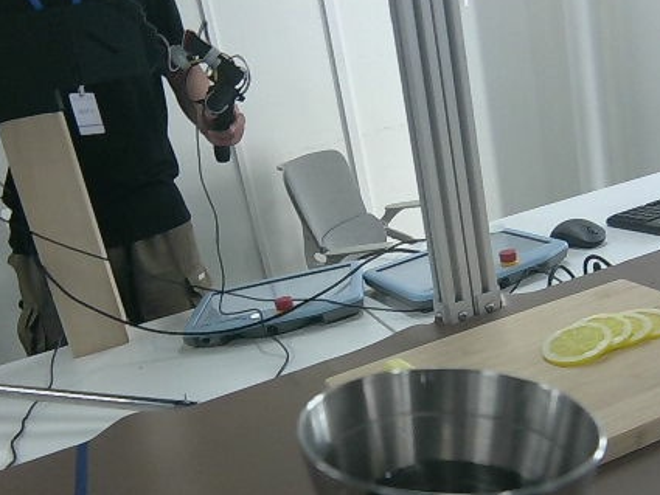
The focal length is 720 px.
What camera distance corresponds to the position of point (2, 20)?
1133mm

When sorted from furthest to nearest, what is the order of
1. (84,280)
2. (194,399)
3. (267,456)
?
1. (84,280)
2. (194,399)
3. (267,456)

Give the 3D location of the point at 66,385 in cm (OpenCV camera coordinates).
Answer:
(-40.2, 21.2, 112.8)

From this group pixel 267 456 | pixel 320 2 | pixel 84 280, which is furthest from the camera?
pixel 320 2

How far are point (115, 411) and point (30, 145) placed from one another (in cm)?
45.9

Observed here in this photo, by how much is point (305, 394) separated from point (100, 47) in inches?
29.96

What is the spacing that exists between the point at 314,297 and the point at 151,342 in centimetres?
30.2

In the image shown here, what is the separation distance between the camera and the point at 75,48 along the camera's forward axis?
1.168 m

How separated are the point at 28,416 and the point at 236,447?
0.569m

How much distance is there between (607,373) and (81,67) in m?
0.951

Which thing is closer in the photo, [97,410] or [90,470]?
[90,470]

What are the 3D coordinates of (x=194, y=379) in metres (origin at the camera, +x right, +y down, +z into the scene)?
(-0.192, 0.188, 1.038)

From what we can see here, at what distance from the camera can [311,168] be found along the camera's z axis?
228.1 cm

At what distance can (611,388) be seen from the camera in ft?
1.696

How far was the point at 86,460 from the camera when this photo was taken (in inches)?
24.99

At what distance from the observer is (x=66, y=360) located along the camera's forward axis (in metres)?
1.247

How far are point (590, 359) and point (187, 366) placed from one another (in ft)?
2.238

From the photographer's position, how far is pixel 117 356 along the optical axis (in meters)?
1.212

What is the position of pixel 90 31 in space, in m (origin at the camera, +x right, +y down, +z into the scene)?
(-0.370, -0.335, 1.172)

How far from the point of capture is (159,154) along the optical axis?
167.9 cm

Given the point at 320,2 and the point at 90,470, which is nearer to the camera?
the point at 90,470

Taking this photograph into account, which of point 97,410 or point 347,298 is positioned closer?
point 97,410

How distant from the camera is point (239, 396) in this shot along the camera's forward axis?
692 mm
